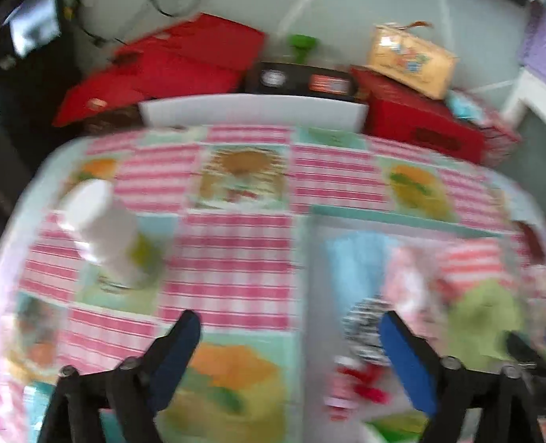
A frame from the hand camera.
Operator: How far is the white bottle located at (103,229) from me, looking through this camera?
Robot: 14.6 cm
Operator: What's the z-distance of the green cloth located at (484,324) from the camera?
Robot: 14.0 cm
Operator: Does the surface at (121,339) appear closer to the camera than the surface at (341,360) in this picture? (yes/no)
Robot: No
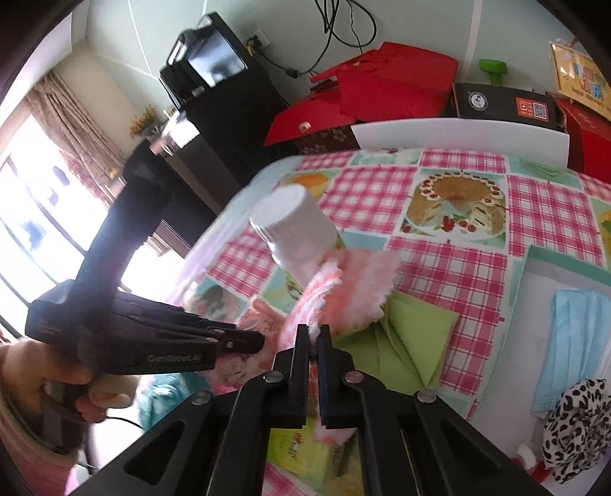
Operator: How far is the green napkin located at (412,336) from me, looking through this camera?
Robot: 13.6 cm
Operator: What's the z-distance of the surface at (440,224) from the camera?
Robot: 20.5 cm
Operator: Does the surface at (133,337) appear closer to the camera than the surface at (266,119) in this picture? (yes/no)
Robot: Yes
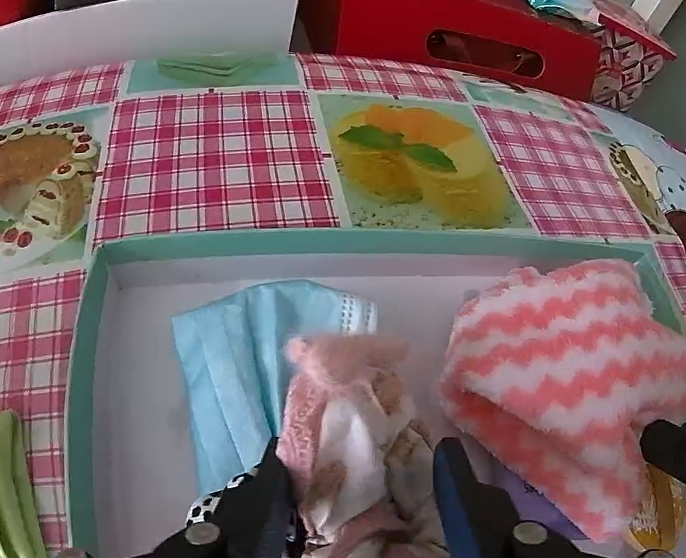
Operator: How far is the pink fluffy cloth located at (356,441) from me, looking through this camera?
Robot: 10.3 cm
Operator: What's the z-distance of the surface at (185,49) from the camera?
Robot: 30.7 cm
